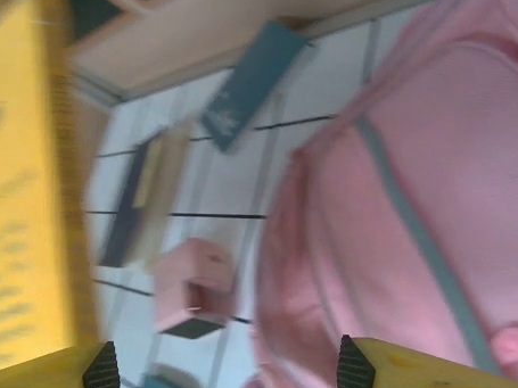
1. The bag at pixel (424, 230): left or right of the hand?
My answer: right.
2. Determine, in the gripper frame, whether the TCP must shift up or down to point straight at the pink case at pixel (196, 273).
In the gripper frame, the vertical direction toward the pink case at pixel (196, 273) is down.
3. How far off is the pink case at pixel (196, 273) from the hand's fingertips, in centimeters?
Around 30.9 cm to the pink case at pixel (196, 273).
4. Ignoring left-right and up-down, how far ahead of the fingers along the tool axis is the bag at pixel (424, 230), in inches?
6.2 in ahead.
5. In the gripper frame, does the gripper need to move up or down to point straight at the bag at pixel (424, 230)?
In the gripper frame, pointing straight at the bag at pixel (424, 230) requires the gripper to move down.
